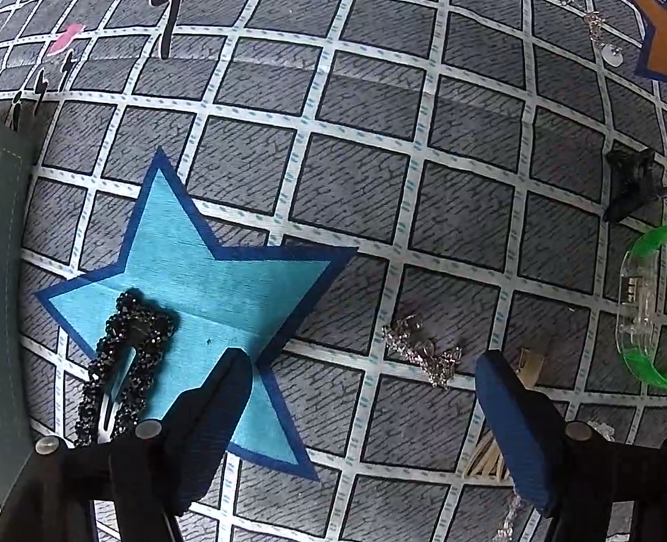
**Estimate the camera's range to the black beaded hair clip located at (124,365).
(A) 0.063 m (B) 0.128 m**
B

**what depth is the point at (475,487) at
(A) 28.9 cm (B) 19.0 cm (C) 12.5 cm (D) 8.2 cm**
C

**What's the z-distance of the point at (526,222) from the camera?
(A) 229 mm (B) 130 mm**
B

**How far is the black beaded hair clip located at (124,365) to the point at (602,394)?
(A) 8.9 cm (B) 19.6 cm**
B

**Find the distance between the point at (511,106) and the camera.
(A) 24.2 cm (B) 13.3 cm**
B

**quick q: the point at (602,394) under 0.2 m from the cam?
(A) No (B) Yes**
B

